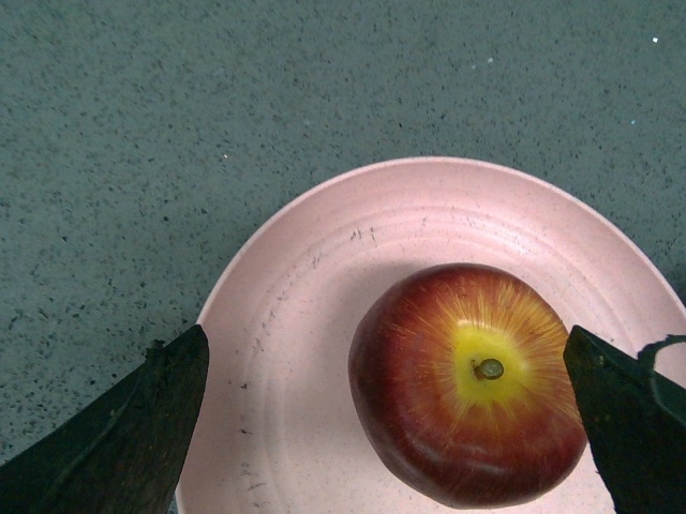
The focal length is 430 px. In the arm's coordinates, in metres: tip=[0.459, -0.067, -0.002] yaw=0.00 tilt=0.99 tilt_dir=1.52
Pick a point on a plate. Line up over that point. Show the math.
Plate: pixel (280, 447)
Spot straight below the gripper: (365, 370)
Gap right in the picture ≈ -0.026 m
Gap up in the picture ≈ -0.019 m
Picture right, in the arm's axes = (cos(yaw), sin(yaw)) = (cos(0.00), sin(0.00)) = (1.000, 0.000)
Picture up, in the arm's axes = (-sin(yaw), cos(yaw)) = (0.000, 1.000)
Move = gap right · picture right + gap up · picture up = -0.026 · (1.000, 0.000) + (-0.019) · (0.000, 1.000) = (-0.026, -0.019) m
Target = tip + move = (0.459, -0.067) + (-0.026, -0.019) = (0.433, -0.086) m
Length of the move = √((-0.026)² + (-0.019)²) = 0.032 m
Lined up before the move (within 0.02 m)? 0.032 ≥ 0.02, so no
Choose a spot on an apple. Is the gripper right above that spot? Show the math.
Apple: pixel (461, 386)
Spot straight below the gripper: (365, 370)
Gap right in the picture ≈ 0.026 m
Gap up in the picture ≈ -0.005 m
Picture right, in the arm's axes = (cos(yaw), sin(yaw)) = (cos(0.00), sin(0.00)) = (1.000, 0.000)
Picture up, in the arm's axes = (-sin(yaw), cos(yaw)) = (0.000, 1.000)
Move = gap right · picture right + gap up · picture up = 0.026 · (1.000, 0.000) + (-0.005) · (0.000, 1.000) = (0.026, -0.005) m
Target = tip + move = (0.459, -0.067) + (0.026, -0.005) = (0.485, -0.072) m
Length of the move = √(0.026² + (-0.005)²) = 0.026 m
Lined up (within 0.02 m)? 0.026 ≥ 0.02, so no
